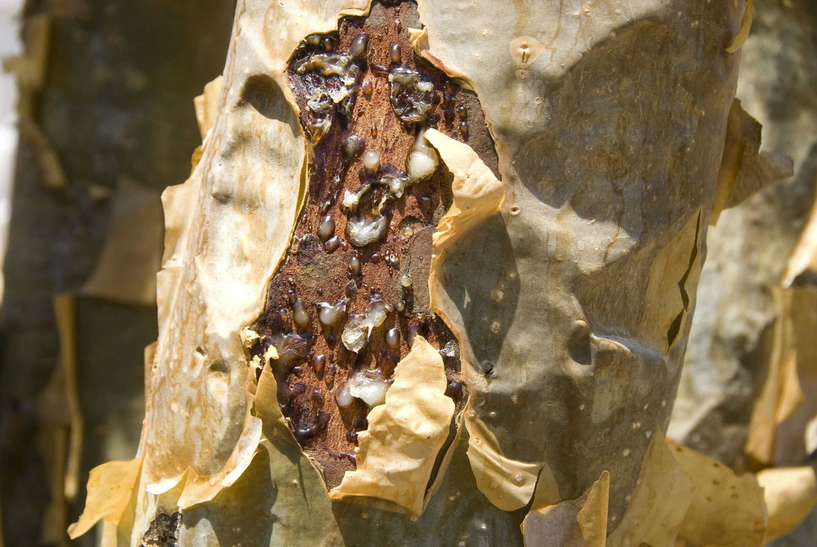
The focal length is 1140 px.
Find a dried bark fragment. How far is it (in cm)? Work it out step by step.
Location: (403, 435)
Opposite edges: (379, 499), (434, 350)
Size in the image = √((434 - 379)² + (499 - 350)²) = 159 px
True size ≈ 4.2 cm
Depth = focal length · true size / size in the image = 1140 · 4.2 / 159 = 30.1 cm
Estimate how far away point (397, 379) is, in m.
0.304
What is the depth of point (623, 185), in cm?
30.8
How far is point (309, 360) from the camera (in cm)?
31.1
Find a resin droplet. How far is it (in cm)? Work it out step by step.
Location: (363, 325)
Opposite edges: (346, 347), (384, 302)
Size in the image = √((384 - 346)² + (347 - 302)²) = 59 px
True size ≈ 1.6 cm
Depth = focal length · true size / size in the image = 1140 · 1.6 / 59 = 30.9 cm
